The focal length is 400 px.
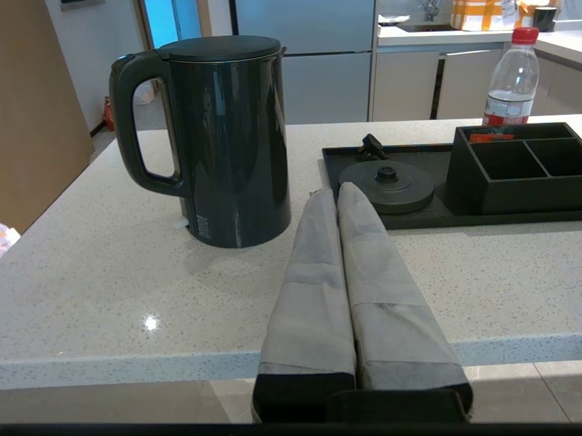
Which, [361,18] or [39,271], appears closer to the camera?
[39,271]

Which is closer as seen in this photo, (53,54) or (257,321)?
(257,321)

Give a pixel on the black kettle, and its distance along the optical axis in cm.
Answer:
(227, 137), 42.0 cm

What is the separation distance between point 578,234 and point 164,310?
511 millimetres

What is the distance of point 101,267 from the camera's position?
466 mm

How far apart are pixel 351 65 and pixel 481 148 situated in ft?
4.826

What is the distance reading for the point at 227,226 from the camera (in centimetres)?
47.4

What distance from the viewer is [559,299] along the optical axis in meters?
0.400

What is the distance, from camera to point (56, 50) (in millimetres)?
2486

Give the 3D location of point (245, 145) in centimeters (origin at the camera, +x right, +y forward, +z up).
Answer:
(-4.9, 43.0, 7.8)

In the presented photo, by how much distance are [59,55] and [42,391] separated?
107.14 inches

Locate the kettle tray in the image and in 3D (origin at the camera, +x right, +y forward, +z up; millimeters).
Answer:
(456, 209), at (230, 542, 11)

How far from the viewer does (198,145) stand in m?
0.426

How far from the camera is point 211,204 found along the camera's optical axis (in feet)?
1.515

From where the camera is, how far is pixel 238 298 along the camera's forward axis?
1.366 feet

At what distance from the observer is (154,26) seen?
4.158m

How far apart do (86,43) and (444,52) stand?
274.5cm

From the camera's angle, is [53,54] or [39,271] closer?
[39,271]

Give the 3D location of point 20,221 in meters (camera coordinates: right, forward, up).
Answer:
(-1.353, 1.999, -0.021)
